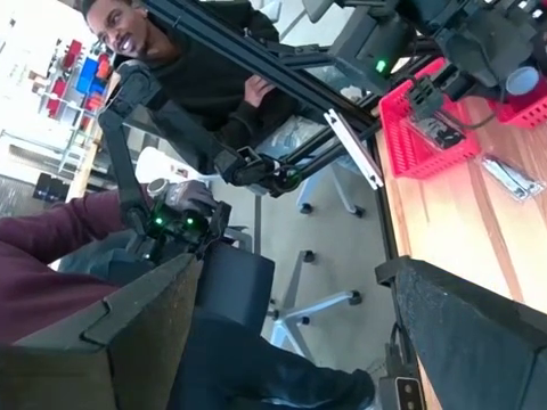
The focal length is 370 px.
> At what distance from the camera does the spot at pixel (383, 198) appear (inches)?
23.9
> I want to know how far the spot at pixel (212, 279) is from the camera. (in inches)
62.7
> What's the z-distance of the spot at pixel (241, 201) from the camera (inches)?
107.7
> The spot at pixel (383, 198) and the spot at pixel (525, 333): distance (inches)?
22.1
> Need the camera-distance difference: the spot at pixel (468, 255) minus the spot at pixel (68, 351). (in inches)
16.6
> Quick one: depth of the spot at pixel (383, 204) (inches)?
23.7
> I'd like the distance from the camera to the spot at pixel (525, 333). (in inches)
2.5
